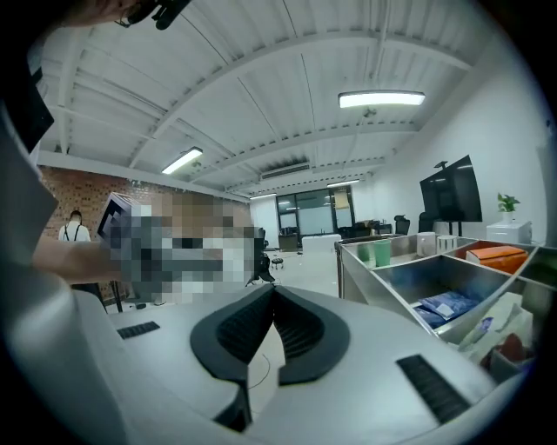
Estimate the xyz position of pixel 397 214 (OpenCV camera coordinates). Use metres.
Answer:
(3.321, -0.179, 2.812)

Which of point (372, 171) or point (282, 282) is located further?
point (372, 171)

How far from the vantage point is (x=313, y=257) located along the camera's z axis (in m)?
3.951

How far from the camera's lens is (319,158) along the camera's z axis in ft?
10.481

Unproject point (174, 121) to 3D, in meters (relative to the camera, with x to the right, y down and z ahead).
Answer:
(-1.466, -1.459, 1.361)

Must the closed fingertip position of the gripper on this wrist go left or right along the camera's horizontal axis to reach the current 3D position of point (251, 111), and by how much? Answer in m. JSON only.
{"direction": "left", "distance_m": 0.337}

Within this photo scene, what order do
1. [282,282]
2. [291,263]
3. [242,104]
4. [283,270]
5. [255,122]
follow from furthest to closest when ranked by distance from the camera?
[291,263]
[283,270]
[282,282]
[255,122]
[242,104]

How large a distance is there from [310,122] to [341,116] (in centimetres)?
53.6

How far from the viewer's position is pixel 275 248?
15.724 ft

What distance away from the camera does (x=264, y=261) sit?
2103 millimetres

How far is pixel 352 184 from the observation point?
4034 mm

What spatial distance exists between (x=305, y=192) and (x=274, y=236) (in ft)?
6.271

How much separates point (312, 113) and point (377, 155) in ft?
8.380

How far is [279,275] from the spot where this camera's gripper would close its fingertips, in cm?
306.4

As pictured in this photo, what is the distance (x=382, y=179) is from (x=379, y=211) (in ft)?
3.481

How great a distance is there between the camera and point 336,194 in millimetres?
4169

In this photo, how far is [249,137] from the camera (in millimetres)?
2193

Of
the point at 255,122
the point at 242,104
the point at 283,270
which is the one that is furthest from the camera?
the point at 283,270

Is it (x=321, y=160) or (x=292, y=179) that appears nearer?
(x=321, y=160)

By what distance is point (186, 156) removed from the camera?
1778mm

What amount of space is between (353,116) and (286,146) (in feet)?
4.305

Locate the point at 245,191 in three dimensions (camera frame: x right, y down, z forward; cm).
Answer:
(-102.5, -103.4, 453.6)

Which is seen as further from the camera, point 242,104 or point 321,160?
point 321,160

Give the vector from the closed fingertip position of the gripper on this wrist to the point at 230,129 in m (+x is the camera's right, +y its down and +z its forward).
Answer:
(-0.749, -1.597, 1.804)

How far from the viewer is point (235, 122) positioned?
1.747 m

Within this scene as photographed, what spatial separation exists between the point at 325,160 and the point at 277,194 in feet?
6.567

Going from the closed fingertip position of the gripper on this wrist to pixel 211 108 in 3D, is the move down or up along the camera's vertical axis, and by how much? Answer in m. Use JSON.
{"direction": "up", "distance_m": 1.600}
